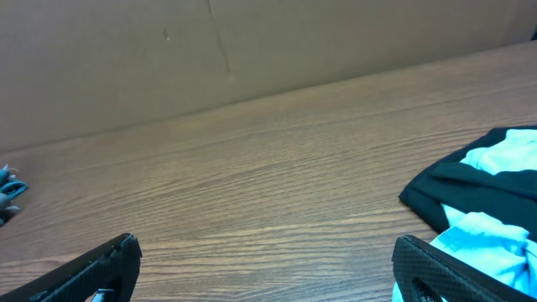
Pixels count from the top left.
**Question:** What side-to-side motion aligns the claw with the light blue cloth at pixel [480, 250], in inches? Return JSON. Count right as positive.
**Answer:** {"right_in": 6.5}

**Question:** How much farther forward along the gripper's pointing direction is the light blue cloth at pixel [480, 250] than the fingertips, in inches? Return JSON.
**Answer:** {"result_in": 3.4}

